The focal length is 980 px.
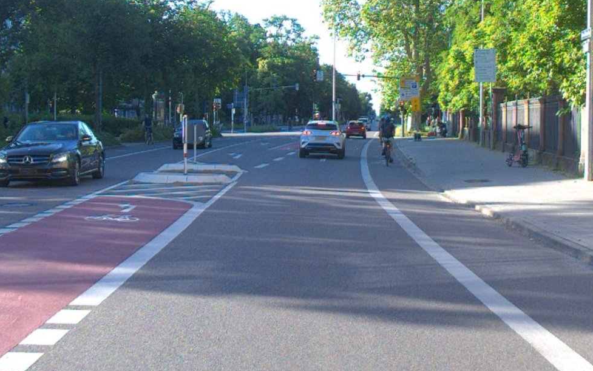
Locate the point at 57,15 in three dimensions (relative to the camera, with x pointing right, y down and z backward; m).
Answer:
(-9.31, -6.33, -37.88)

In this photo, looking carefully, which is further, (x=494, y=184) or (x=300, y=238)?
(x=494, y=184)

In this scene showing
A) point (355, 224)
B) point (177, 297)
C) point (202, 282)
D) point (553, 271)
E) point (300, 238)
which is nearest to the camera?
point (177, 297)

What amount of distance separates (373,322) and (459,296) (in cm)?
136

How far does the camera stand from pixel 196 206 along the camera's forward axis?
55.1 feet

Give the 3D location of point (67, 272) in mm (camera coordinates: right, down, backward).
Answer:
(-2226, 797, -9552)

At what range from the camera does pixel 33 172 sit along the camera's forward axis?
2168 centimetres

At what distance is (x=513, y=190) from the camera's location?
66.7 ft

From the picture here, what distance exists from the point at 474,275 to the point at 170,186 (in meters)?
12.4

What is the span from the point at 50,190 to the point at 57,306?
12.6m

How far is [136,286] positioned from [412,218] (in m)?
7.27

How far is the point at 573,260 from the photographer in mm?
10828

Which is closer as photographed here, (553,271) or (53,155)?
(553,271)

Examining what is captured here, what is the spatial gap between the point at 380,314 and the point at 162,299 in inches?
73.3

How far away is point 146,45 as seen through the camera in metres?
53.7

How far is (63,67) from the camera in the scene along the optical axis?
45.9m

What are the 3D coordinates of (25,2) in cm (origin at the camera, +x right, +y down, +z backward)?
(-973, -623, -3472)

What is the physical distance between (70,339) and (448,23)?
7171 cm

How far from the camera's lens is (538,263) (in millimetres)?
10513

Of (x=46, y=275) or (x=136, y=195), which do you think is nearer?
(x=46, y=275)

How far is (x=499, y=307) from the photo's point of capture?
796 cm

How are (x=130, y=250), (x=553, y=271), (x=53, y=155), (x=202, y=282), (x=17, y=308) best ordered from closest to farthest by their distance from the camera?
(x=17, y=308) → (x=202, y=282) → (x=553, y=271) → (x=130, y=250) → (x=53, y=155)

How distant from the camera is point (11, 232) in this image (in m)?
12.5
